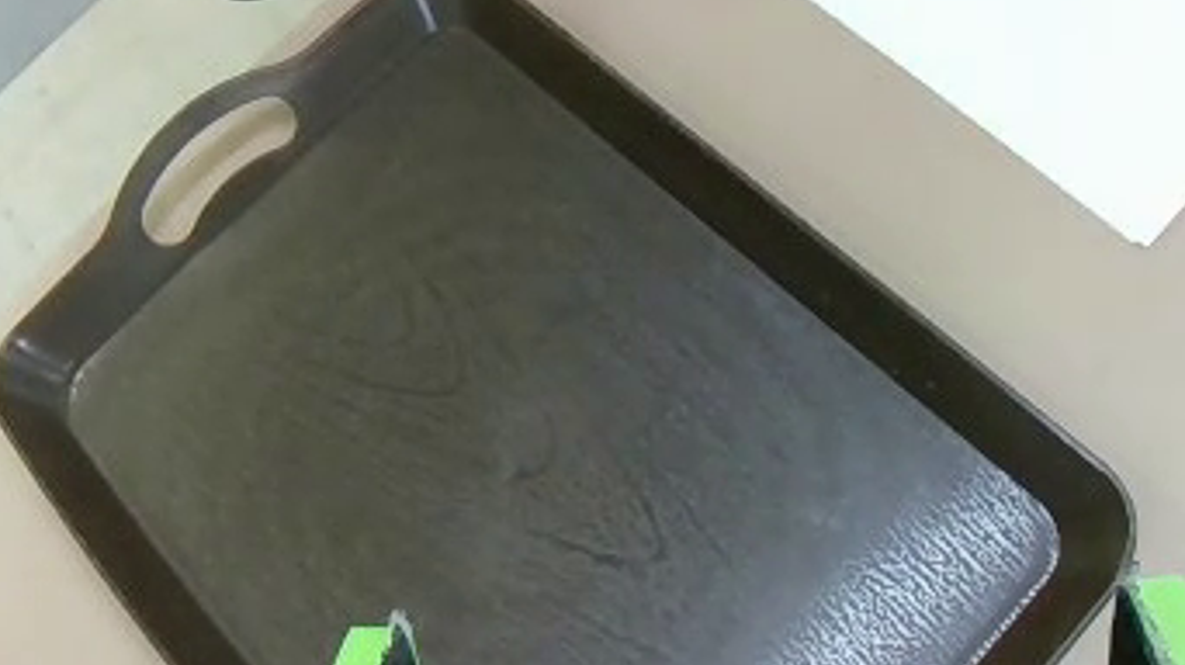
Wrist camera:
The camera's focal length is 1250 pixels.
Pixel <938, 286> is zero centimetres above the table.
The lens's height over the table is forty-six centimetres.
